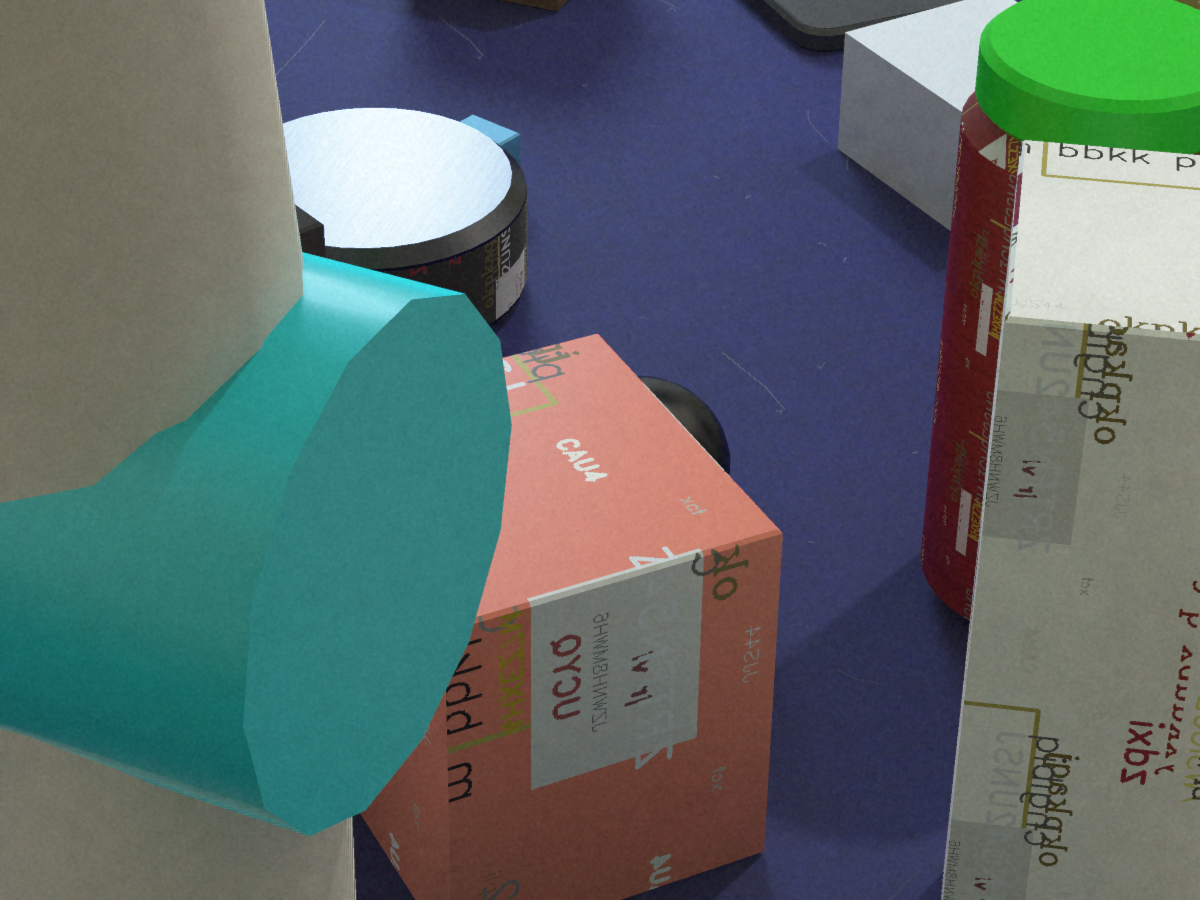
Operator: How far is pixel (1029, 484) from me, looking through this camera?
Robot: 481 millimeters
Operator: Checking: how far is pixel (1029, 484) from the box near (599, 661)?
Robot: 115 millimeters
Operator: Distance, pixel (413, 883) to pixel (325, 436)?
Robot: 232 millimeters
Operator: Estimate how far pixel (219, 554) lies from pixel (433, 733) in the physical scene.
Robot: 187 millimeters
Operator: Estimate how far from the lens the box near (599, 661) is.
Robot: 564 millimeters
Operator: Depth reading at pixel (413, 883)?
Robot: 601 millimeters
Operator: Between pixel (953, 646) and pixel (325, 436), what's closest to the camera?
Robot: pixel (325, 436)
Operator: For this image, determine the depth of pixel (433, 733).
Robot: 563 millimeters
